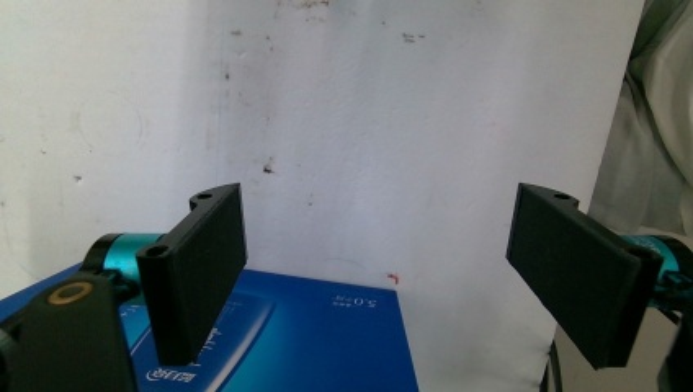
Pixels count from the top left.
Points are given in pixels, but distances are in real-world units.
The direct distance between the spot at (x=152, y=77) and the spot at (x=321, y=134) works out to 0.134 m.
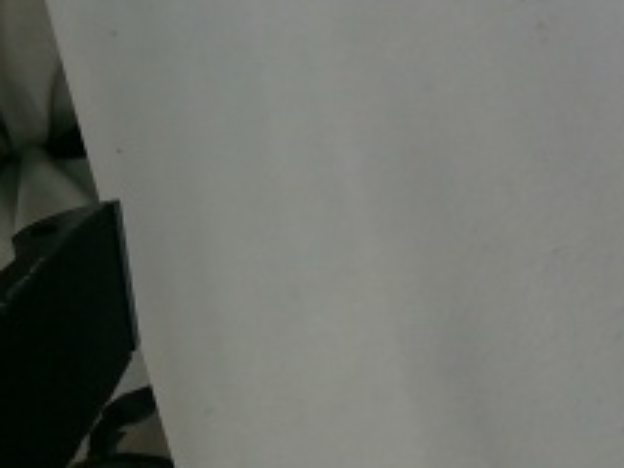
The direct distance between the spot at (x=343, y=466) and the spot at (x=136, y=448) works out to 0.756 m.
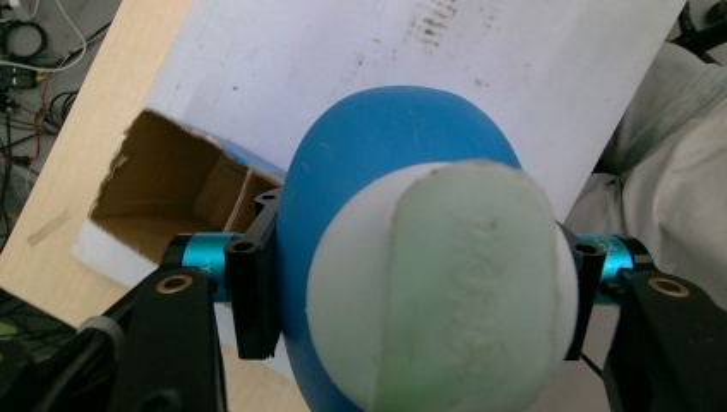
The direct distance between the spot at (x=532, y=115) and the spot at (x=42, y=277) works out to 0.638 m.
